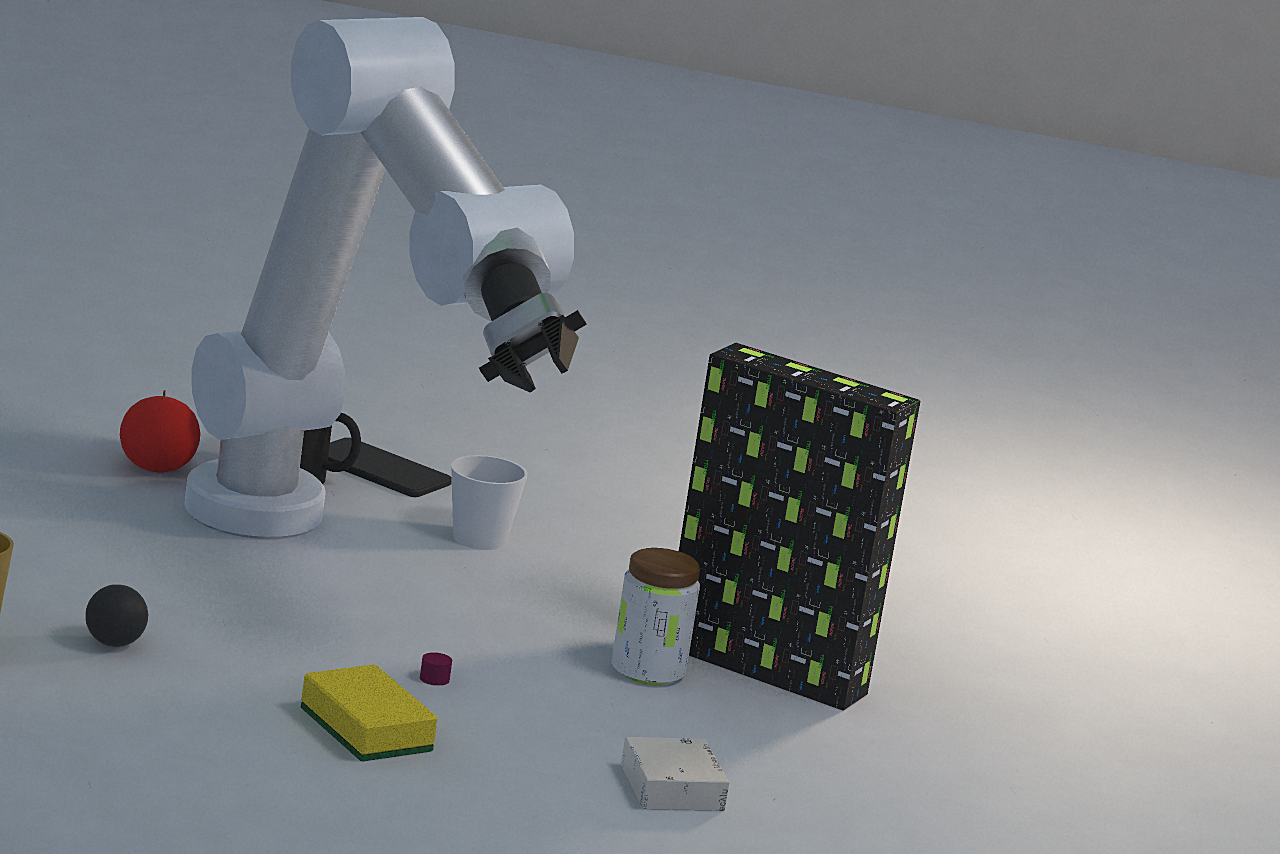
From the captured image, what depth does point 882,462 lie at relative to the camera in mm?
3200

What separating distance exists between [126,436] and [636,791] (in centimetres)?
80.2

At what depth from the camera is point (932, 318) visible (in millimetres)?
4485

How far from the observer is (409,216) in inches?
180.23

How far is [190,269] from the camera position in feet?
13.91

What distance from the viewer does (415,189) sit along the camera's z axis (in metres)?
3.25

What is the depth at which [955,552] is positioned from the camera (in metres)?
3.71

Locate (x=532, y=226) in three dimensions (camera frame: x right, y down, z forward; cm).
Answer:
(-10.0, -18.6, 324.4)

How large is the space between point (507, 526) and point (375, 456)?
24.2cm

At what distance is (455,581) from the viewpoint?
344.3 centimetres

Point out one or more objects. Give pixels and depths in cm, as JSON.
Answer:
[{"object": "ball", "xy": [116, 615], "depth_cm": 315.2}, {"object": "cylinder", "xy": [436, 669], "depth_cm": 319.9}]

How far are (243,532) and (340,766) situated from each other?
50.3 centimetres

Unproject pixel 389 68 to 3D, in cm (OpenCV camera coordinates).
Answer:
(-23.1, -33.1, 323.1)

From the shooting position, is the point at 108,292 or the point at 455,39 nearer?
the point at 108,292

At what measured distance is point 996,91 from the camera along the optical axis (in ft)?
17.94

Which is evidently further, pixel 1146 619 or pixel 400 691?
pixel 1146 619

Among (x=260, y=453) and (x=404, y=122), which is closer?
(x=404, y=122)

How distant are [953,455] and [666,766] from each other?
1.05 m
